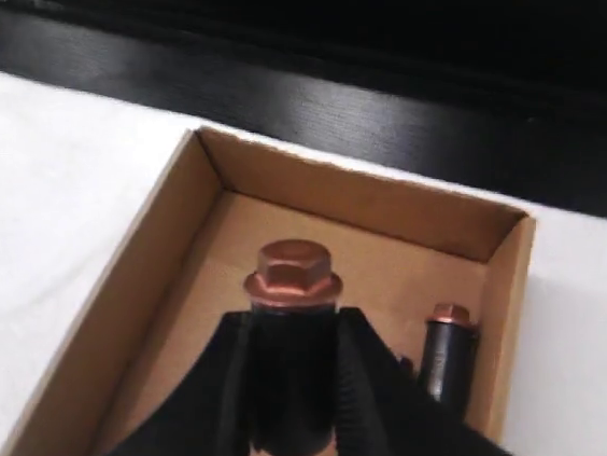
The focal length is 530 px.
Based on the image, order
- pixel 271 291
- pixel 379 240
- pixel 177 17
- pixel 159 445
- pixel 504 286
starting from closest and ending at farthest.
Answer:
pixel 159 445, pixel 271 291, pixel 504 286, pixel 379 240, pixel 177 17

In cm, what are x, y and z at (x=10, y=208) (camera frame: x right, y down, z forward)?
(-14.7, -1.0, 26.3)

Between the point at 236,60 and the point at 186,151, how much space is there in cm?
10.7

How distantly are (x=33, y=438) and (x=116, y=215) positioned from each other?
110 mm

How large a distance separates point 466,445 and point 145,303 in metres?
0.179

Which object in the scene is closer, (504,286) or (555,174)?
(504,286)

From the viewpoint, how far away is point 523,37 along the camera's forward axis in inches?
11.65

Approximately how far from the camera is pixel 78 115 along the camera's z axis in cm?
28.9

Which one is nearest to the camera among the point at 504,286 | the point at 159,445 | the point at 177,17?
the point at 159,445

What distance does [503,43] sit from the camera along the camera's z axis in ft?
0.994

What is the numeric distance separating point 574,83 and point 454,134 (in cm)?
7.6

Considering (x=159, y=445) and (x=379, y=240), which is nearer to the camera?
(x=159, y=445)

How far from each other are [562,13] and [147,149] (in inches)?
8.99

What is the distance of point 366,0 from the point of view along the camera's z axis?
31.0cm

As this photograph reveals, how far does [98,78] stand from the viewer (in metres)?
0.309

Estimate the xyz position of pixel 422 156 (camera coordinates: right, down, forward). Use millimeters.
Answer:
(61, -37, 272)

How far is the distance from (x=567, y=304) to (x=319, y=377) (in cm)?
16.1

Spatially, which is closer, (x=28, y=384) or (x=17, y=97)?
(x=28, y=384)

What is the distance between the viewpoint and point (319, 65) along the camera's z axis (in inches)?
12.14

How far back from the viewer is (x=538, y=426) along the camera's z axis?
0.205 meters

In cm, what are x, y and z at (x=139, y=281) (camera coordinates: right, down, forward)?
(-6.9, 2.2, 22.1)

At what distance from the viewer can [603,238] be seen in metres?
0.240

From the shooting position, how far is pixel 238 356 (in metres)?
0.102
